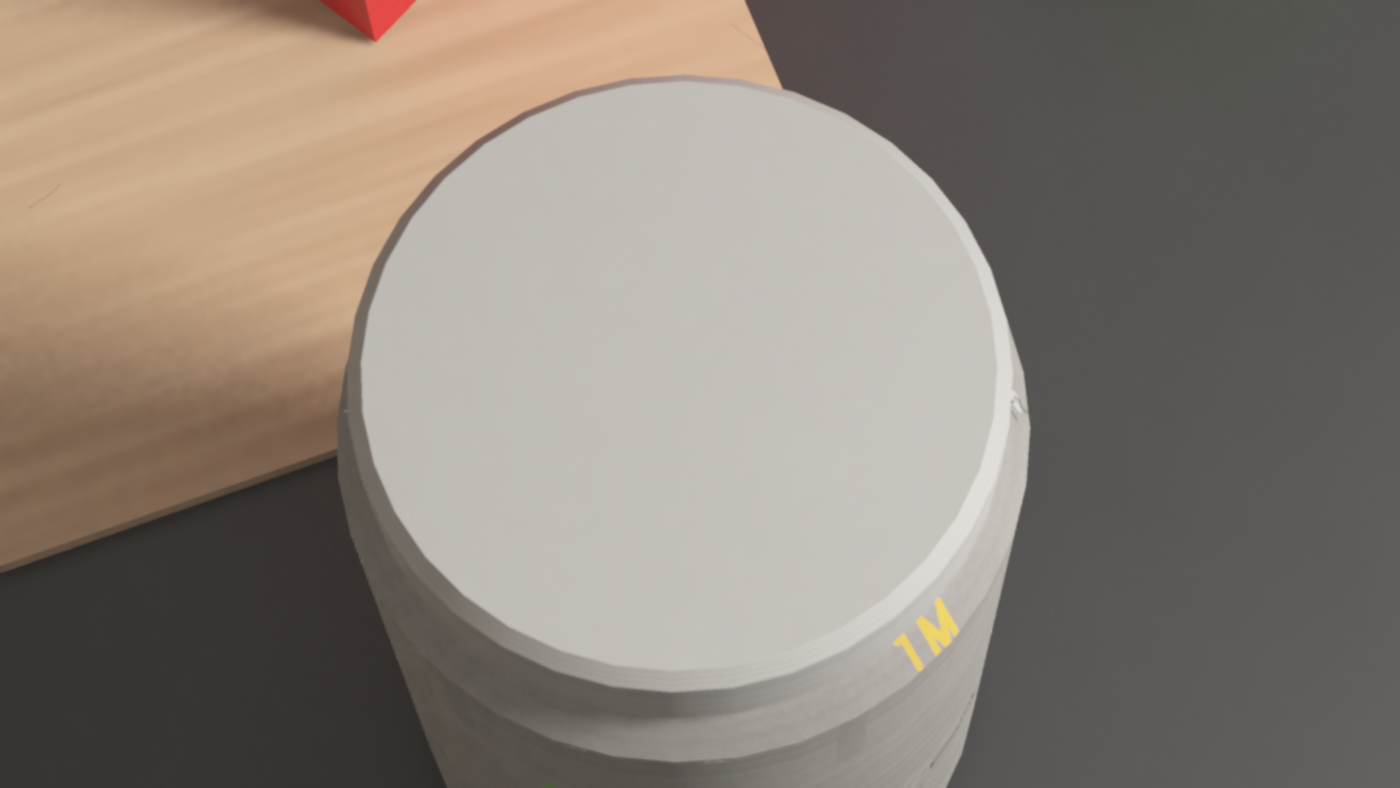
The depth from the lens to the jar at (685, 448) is 36.6 centimeters.
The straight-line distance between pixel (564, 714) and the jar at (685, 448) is 3.6 centimeters.
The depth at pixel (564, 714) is 37.2 centimeters.
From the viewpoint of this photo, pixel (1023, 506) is 49.7 centimeters away.
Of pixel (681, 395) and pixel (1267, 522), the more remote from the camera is pixel (1267, 522).
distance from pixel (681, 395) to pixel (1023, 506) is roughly 14.1 centimeters
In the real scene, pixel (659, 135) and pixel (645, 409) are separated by 3.7 centimeters, point to point.
